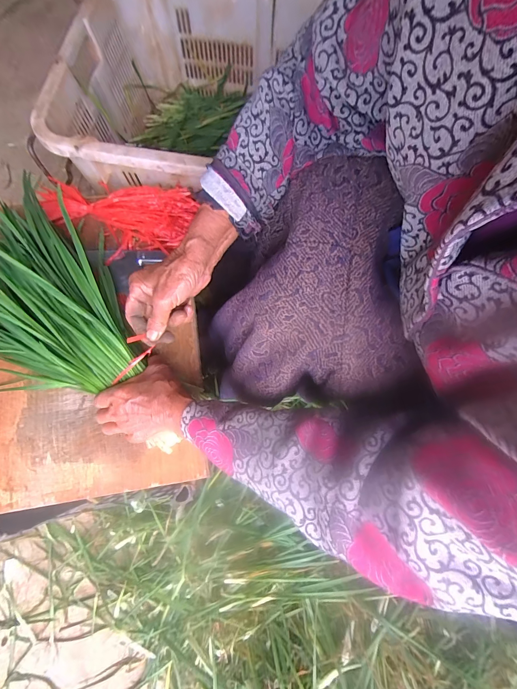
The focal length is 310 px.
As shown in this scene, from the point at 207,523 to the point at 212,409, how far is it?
324 mm

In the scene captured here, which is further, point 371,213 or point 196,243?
point 196,243

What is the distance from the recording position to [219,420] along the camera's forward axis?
326 millimetres

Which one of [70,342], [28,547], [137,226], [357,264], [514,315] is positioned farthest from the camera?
[28,547]

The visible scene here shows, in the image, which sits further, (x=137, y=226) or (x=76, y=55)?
(x=76, y=55)

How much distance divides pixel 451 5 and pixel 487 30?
28 mm

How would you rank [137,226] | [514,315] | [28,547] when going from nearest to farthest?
[514,315] → [137,226] → [28,547]

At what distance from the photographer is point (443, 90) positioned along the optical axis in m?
0.175

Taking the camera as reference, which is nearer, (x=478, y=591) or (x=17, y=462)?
(x=478, y=591)

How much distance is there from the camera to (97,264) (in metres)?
0.490

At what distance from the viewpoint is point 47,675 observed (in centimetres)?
62.3

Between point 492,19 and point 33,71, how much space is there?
1448 mm

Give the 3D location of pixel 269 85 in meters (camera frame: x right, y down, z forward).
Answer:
(0.011, -0.262, 0.310)

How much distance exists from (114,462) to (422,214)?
484 millimetres

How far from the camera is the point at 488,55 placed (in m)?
0.150

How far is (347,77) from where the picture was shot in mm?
259

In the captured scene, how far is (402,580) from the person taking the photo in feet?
0.756

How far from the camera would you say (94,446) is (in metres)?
0.454

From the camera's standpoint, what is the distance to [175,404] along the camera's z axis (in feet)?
1.180

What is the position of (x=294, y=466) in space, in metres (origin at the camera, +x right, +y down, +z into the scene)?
(0.033, 0.110, 0.276)

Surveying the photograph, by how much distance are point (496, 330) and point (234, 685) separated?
72.0 cm

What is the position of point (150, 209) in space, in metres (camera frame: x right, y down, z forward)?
(-0.188, -0.235, 0.535)

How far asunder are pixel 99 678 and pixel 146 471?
543mm
